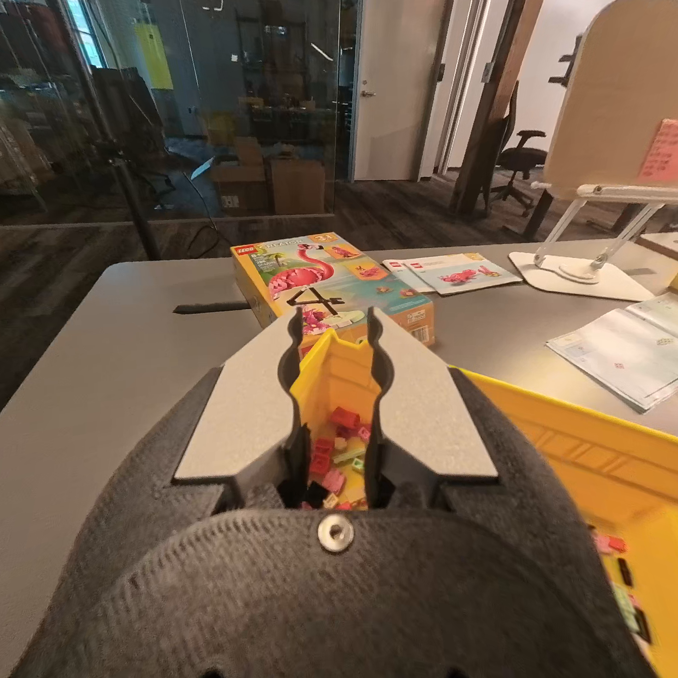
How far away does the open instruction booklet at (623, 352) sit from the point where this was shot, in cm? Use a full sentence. Seen from the camera, the open instruction booklet at (623, 352) lies at a depth of 40.4 cm.
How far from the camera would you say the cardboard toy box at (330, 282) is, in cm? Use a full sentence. The scene depth at the cardboard toy box at (330, 282) is 38.4 cm.
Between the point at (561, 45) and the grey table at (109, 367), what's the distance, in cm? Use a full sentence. The estimated distance from the grey table at (109, 367) to the point at (561, 45) is 594.0 cm.
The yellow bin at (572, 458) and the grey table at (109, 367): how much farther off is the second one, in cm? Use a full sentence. Seen from the camera, the grey table at (109, 367) lies further off than the yellow bin at (572, 458) by about 11.2 cm.
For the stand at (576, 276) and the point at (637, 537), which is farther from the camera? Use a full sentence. Looking at the stand at (576, 276) and the point at (637, 537), the one further back is the stand at (576, 276).
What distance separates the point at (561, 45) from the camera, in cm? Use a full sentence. The estimated depth of the point at (561, 45) from the camera is 365.4 cm.
